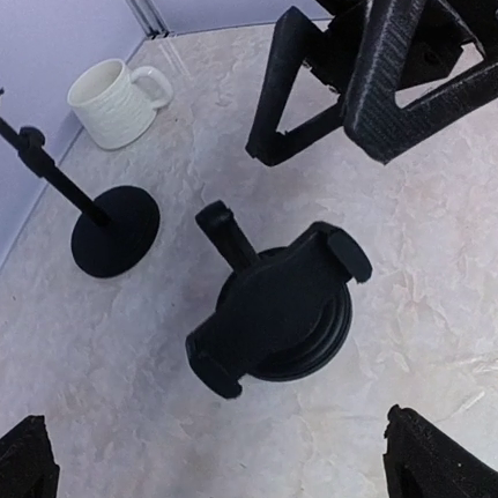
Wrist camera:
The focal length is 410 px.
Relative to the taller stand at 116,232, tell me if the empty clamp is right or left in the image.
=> Right.
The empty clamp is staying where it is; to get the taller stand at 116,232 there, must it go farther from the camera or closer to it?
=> Closer.
